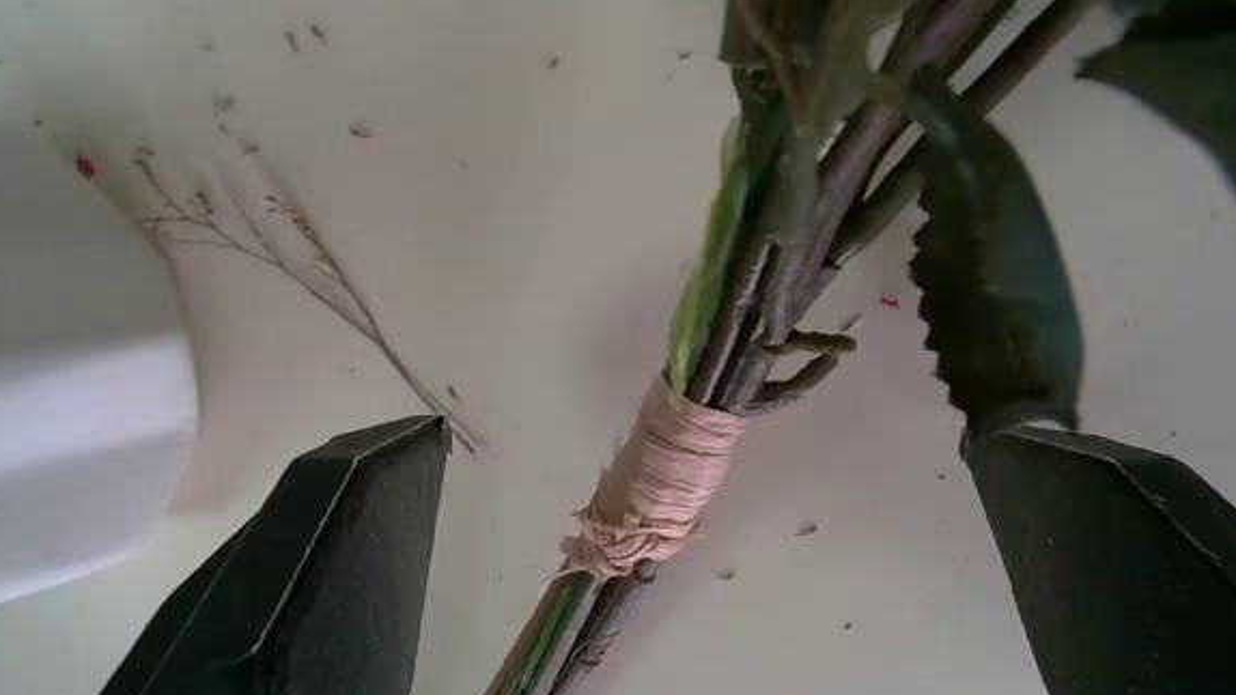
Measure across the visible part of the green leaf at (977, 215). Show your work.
True size: about 3.7 cm
Opposite edges: (951, 94), (1021, 420)
Size in the image = sqrt((1021 - 951)^2 + (420 - 94)^2) = 333 px
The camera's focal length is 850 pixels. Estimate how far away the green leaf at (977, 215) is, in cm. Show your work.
Depth = focal length * true size / size in the image = 850 * 3.7 / 333 = 9.4 cm
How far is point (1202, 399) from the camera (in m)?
0.100
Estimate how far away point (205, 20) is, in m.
0.137
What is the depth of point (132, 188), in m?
0.148
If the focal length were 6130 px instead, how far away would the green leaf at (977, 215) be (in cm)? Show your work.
Depth = focal length * true size / size in the image = 6130 * 3.7 / 333 = 68.1 cm
